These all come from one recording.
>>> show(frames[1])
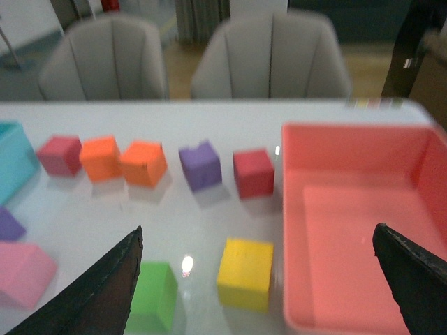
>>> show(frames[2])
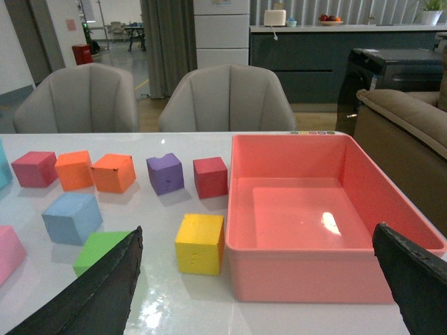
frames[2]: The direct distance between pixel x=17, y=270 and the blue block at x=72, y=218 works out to 112 mm.
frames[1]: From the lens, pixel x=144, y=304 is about 310 mm away.
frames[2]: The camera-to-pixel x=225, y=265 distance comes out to 419 mm.
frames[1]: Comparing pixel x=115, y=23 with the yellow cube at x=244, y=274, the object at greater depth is pixel x=115, y=23.
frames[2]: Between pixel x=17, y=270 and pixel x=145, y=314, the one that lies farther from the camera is pixel x=17, y=270.
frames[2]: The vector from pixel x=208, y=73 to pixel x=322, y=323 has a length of 904 mm.
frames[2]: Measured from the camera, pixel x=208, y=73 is 1033 mm away.
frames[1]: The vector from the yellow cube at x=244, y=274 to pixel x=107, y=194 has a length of 345 mm.
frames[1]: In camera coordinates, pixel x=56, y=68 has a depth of 950 mm.
